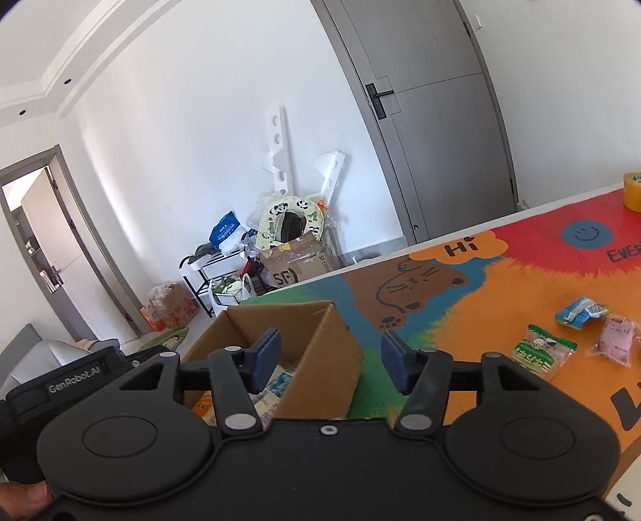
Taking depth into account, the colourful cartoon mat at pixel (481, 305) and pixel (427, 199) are 1.63 m apart.
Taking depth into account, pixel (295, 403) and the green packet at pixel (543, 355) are 0.21 m apart.
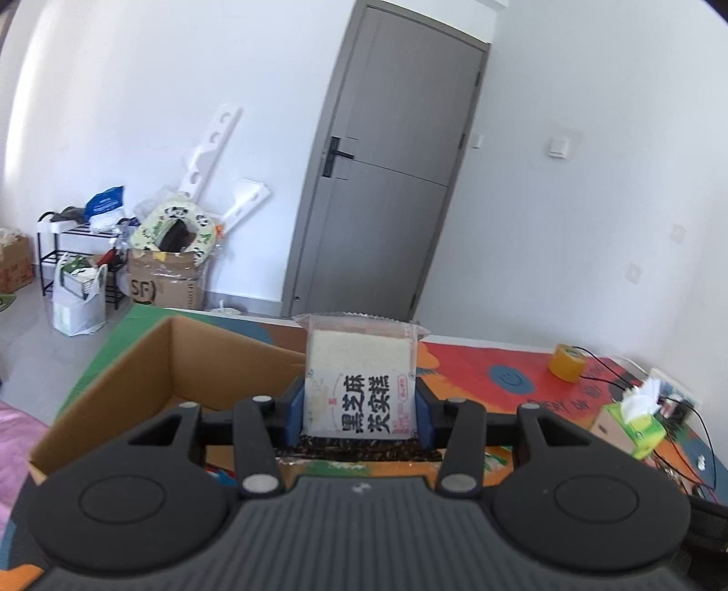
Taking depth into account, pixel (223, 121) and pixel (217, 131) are 0.06 m apart.
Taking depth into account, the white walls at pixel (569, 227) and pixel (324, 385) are 1.25 m apart.
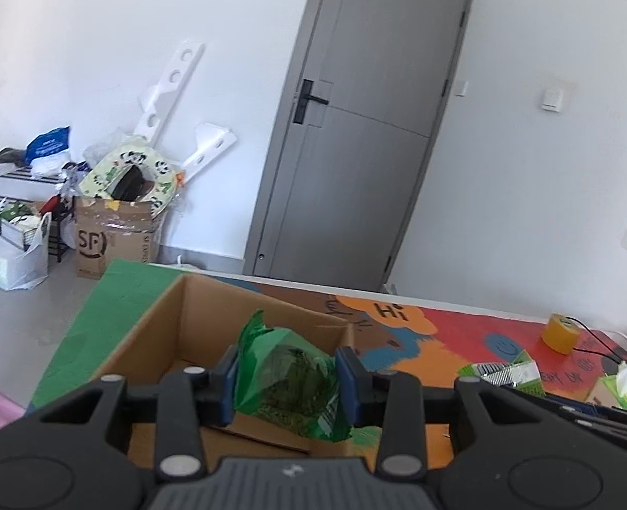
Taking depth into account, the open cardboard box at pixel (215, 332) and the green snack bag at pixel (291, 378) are 0.22 m apart.
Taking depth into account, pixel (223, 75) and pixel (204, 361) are 1.64 m apart.
